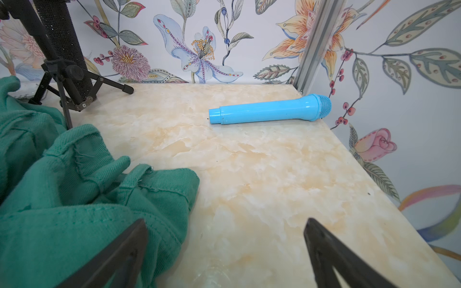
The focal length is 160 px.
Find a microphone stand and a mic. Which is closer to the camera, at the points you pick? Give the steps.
Microphone stand: pixel (61, 69), depth ~ 24.2 cm
Mic: pixel (311, 107), depth ~ 29.7 cm
Depths: 24.2 < 29.7
Answer: microphone stand
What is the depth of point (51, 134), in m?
0.174
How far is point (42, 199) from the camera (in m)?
0.105
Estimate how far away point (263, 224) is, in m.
0.181
